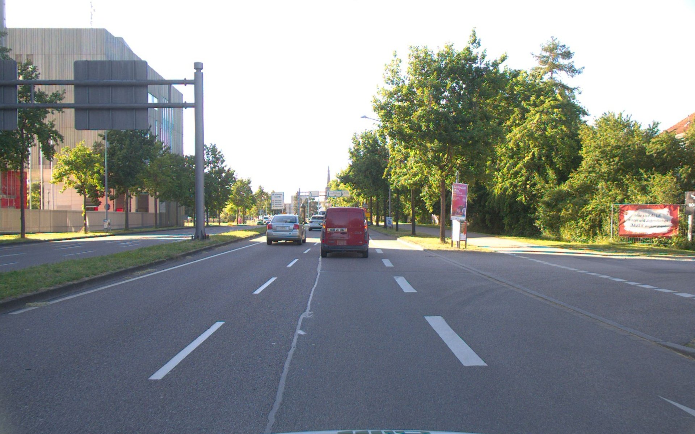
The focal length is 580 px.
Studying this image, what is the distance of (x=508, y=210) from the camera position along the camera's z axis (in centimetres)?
4167

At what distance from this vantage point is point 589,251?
23373mm

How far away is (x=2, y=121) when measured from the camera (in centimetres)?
2636

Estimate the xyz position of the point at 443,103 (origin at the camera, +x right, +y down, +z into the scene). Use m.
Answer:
(4.63, -5.38, 29.96)

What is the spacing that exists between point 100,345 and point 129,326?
43.8 inches

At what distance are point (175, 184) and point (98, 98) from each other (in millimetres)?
46372

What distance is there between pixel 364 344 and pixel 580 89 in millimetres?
43617

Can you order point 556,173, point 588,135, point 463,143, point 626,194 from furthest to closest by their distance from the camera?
1. point 556,173
2. point 588,135
3. point 626,194
4. point 463,143

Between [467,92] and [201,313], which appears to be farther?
[467,92]

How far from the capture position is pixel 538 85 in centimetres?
4473

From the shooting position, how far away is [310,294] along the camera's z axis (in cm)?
1143

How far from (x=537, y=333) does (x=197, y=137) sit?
21.3m

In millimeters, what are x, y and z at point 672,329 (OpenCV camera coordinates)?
(4481, 1551, 8194)

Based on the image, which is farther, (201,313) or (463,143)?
(463,143)

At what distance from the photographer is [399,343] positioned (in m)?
7.14

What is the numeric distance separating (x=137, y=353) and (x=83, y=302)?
4.12 m

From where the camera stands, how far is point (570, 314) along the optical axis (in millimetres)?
9318

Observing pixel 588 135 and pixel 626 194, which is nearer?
pixel 626 194

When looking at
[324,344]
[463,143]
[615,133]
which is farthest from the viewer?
[615,133]

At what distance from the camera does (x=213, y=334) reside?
7.49 meters

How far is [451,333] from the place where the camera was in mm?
7676

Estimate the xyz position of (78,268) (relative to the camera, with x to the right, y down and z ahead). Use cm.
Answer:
(-614, 117, 1306)

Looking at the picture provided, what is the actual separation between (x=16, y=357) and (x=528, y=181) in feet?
122
